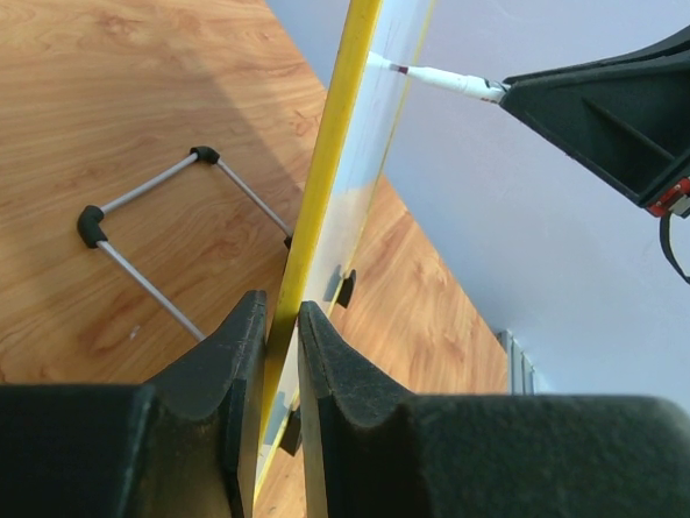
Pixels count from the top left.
For the marker seen at (475, 87) to be centred across the width of the image, it must move to the left.
For the board seen at (341, 149) to get to the marker seen at (475, 87), it must be dragged across the image to the right.
the depth move for the board seen at (341, 149) to reach the marker seen at (475, 87), relative to the camera, is farther
